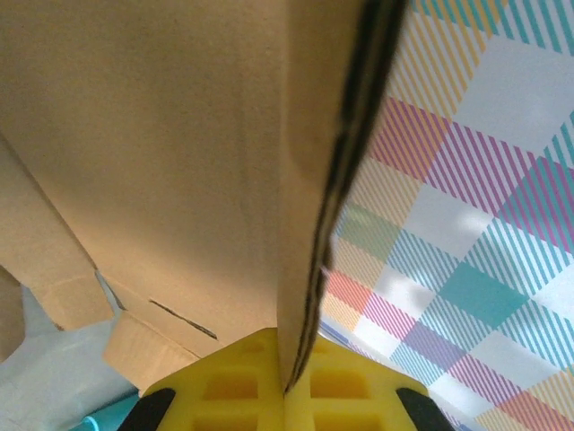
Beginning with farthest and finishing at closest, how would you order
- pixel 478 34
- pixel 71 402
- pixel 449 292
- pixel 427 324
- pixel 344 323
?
pixel 344 323, pixel 427 324, pixel 449 292, pixel 71 402, pixel 478 34

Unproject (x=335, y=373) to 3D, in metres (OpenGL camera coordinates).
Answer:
(0.011, -0.032, -0.071)

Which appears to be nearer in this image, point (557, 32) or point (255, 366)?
point (255, 366)

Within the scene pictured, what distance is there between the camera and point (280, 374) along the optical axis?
68 millimetres

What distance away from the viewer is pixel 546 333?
44.7cm

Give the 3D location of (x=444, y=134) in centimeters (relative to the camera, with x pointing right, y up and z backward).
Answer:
(17.7, 9.0, -38.2)

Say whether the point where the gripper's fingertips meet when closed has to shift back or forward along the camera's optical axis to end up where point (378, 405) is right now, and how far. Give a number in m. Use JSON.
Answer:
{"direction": "back", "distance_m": 0.035}

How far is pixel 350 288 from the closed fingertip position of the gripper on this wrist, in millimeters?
597

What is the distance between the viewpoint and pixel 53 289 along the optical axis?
0.250 m

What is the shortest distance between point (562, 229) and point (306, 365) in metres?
0.410

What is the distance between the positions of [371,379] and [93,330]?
34.3 cm

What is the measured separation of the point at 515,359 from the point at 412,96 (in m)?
0.411

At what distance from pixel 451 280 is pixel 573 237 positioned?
0.165m

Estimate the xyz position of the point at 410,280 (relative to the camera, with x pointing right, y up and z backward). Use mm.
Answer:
(200, -100, -549)

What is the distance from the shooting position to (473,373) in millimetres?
579

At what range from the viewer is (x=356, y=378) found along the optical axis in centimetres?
6.9

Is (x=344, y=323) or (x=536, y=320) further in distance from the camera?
(x=344, y=323)

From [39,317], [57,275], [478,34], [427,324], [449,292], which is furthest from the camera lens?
[427,324]

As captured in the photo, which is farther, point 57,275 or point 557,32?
point 557,32

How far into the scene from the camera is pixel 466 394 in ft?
2.056

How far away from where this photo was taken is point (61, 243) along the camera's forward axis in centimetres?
22.8

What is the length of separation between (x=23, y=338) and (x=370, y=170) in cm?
41.0

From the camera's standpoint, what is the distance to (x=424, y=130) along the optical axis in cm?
39.4

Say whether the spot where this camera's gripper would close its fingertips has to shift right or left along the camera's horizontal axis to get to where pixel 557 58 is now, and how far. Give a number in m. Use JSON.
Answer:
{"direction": "right", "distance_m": 0.226}

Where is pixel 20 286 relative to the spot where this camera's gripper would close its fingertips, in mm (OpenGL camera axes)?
(-181, -13, -147)

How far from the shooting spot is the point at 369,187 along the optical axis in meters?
0.493

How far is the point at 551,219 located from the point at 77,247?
437mm
